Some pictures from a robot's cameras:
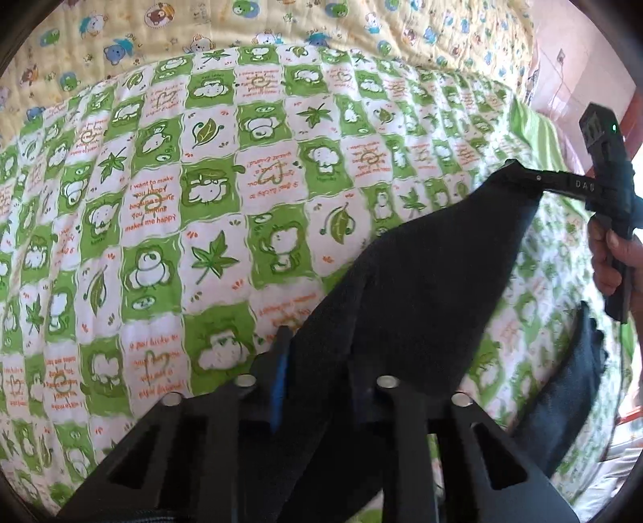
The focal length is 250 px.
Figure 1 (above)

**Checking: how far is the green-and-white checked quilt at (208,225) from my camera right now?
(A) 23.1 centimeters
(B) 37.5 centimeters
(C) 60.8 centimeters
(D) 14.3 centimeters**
(D)

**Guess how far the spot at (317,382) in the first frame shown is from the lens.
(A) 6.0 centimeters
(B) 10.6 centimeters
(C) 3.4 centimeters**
(B)

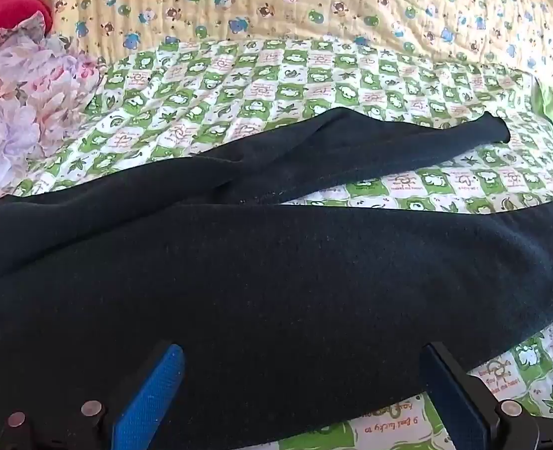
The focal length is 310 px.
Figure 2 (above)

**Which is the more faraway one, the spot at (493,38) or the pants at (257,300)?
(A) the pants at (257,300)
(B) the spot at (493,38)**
(B)

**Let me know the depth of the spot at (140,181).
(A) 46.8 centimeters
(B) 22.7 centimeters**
(B)

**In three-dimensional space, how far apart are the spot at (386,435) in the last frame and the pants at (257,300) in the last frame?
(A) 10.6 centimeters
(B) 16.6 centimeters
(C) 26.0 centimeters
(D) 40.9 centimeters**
(A)

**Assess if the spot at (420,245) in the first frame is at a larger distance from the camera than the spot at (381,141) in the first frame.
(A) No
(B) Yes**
(A)

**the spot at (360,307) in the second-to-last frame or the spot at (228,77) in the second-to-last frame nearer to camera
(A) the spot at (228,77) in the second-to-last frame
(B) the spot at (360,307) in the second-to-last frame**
(B)

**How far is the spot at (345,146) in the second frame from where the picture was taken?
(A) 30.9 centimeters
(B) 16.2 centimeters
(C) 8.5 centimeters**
(A)

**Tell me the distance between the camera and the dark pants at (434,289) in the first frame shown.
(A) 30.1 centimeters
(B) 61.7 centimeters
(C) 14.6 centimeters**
(C)

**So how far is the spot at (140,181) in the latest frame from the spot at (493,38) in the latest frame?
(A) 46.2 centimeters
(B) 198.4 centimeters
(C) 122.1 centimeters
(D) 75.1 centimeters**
(D)

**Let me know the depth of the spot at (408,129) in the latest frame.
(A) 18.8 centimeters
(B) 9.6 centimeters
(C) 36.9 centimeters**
(C)

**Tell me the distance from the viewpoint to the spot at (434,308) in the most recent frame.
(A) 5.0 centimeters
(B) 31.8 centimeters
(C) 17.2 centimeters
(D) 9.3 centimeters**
(C)

